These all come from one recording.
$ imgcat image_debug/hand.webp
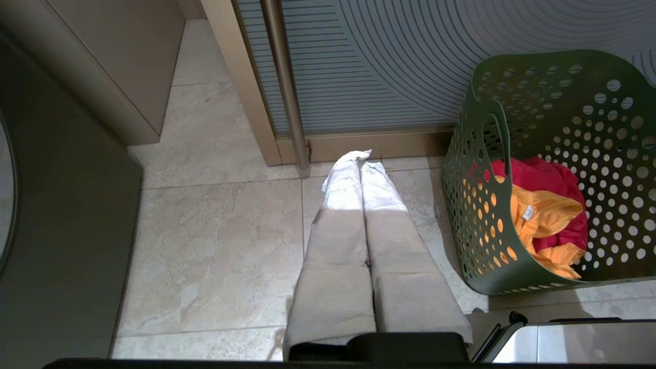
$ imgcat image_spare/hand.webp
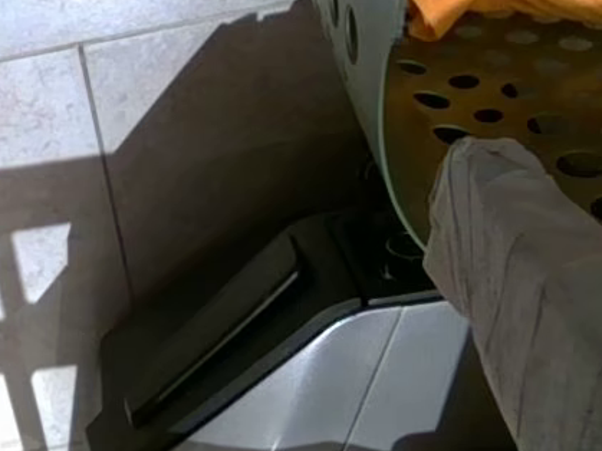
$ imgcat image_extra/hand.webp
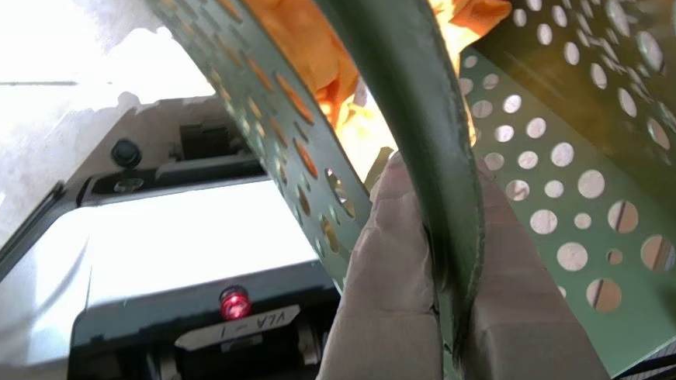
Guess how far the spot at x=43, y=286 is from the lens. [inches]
17.2 inches
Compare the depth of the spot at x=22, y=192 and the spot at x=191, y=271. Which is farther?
the spot at x=22, y=192
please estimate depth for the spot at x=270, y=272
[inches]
19.8 inches
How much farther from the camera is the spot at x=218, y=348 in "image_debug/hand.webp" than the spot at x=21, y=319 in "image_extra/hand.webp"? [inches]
8.2 inches
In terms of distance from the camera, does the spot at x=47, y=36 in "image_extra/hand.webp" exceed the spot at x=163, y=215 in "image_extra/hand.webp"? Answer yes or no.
yes
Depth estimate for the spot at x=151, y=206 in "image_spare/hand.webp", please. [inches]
26.2 inches
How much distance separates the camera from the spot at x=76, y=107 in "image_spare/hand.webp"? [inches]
24.2 inches
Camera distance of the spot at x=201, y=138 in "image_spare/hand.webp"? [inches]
25.5 inches
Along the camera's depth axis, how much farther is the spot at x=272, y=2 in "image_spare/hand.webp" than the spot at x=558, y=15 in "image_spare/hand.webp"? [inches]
4.6 inches
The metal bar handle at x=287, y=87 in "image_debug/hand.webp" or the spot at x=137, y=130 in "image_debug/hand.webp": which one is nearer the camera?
the metal bar handle at x=287, y=87 in "image_debug/hand.webp"
